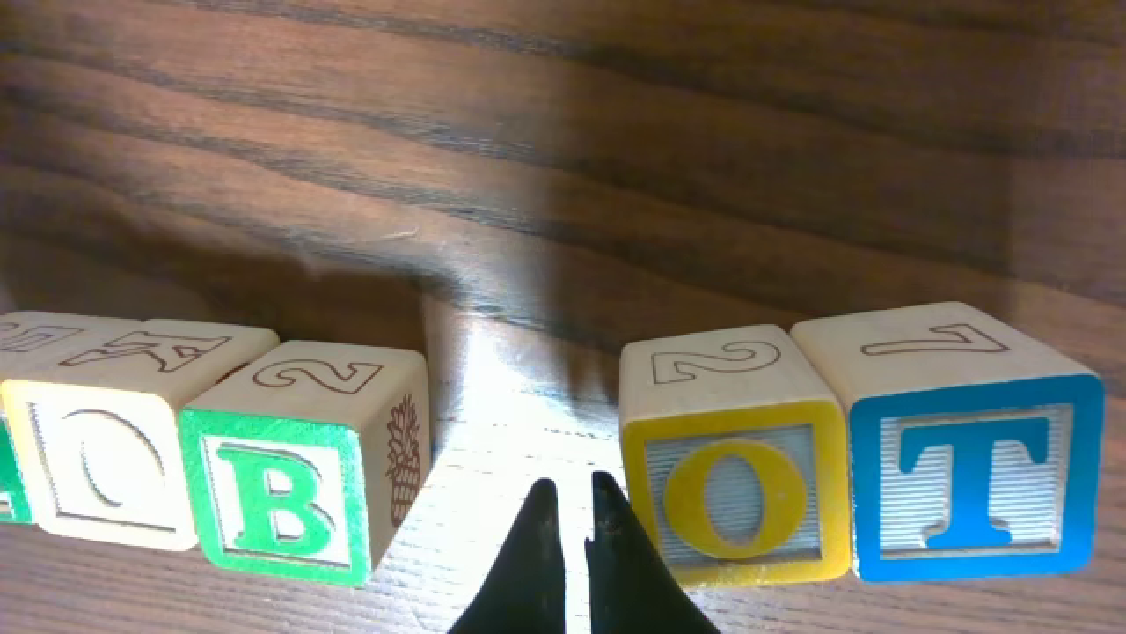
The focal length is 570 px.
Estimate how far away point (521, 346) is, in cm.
10.9
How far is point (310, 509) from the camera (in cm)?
8.9
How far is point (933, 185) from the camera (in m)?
0.092
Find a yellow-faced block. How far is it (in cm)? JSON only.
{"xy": [732, 421], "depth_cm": 7.6}
